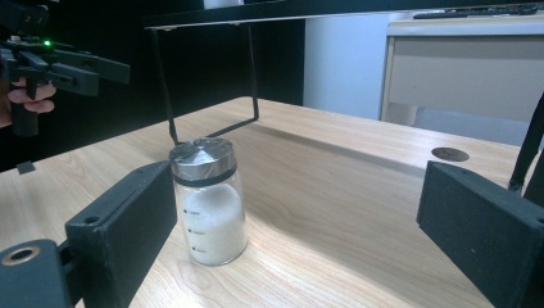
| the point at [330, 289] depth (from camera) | 28.4 centimeters |
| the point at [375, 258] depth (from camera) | 31.9 centimeters |
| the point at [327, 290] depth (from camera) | 28.3 centimeters |
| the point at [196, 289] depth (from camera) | 29.0 centimeters |
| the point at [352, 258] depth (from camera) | 32.1 centimeters |
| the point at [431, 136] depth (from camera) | 63.8 centimeters |
